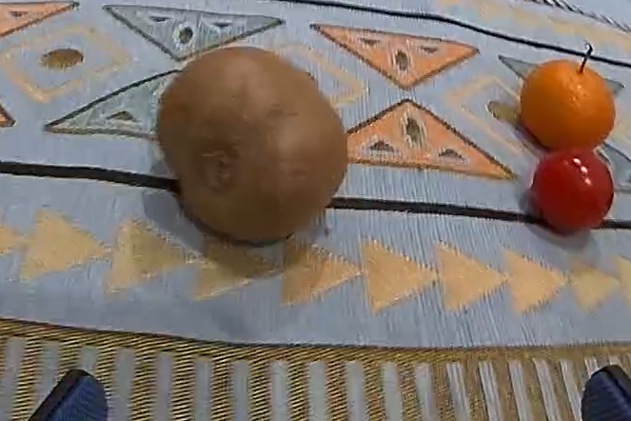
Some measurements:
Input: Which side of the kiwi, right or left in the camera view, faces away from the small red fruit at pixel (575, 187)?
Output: left
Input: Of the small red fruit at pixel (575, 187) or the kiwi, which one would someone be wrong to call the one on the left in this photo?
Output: the small red fruit
